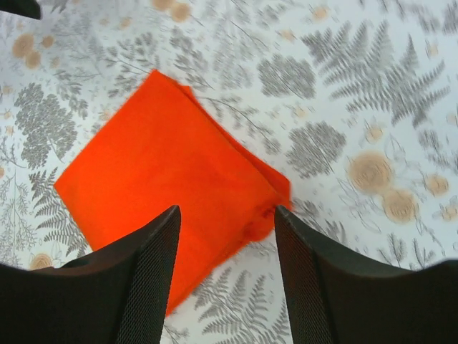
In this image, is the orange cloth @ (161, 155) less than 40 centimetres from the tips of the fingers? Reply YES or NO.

YES

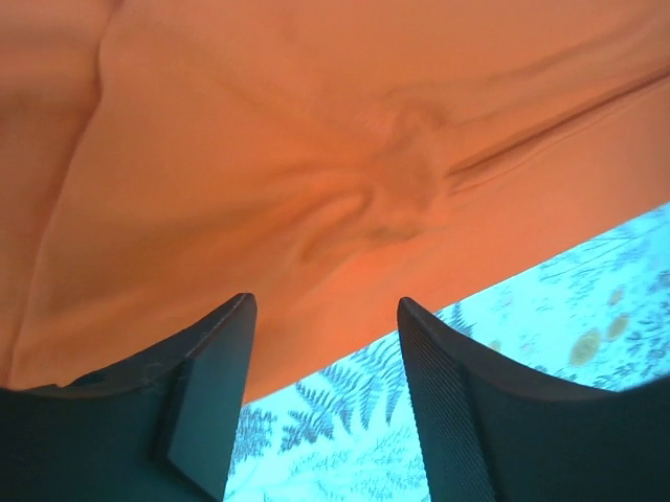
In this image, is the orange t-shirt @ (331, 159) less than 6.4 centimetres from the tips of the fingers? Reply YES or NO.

NO

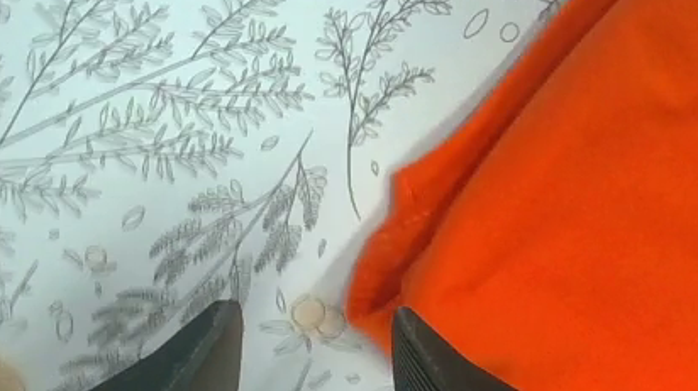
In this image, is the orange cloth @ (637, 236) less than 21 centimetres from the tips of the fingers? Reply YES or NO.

YES

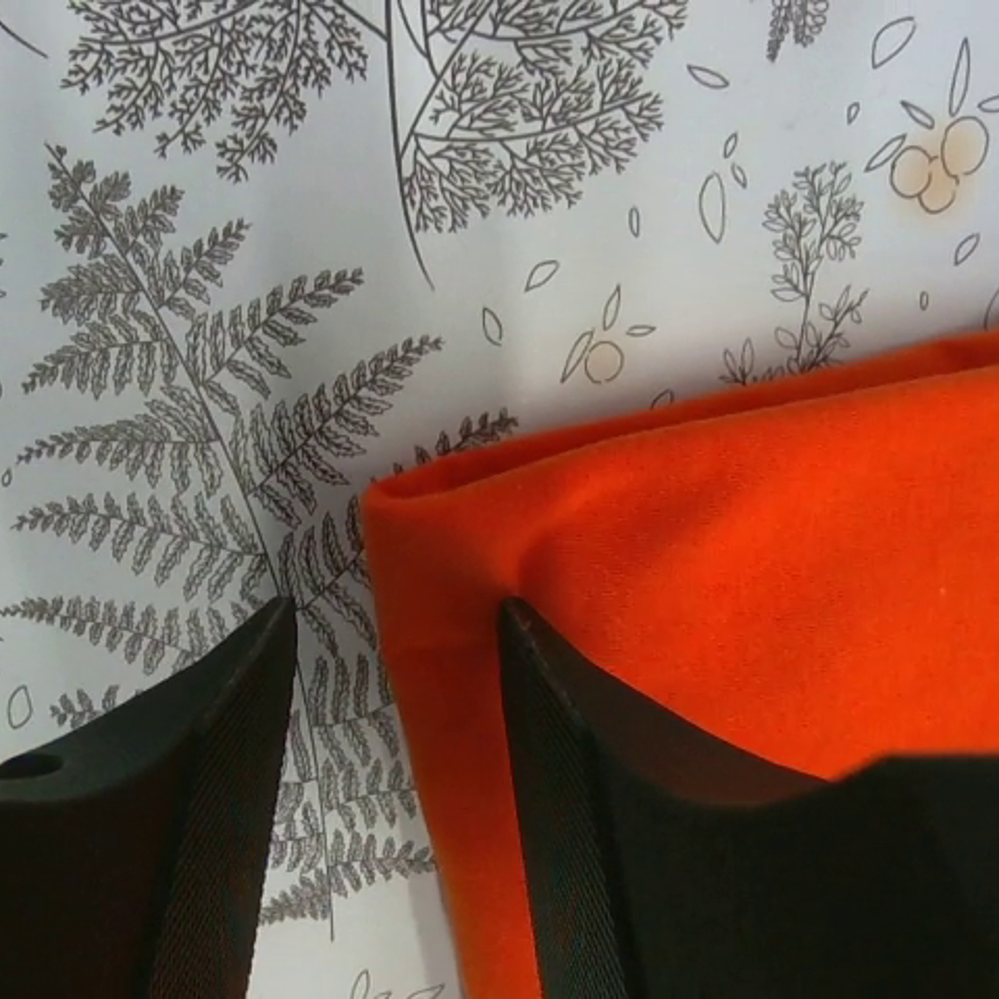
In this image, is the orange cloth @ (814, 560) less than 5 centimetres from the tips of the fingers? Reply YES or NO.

NO

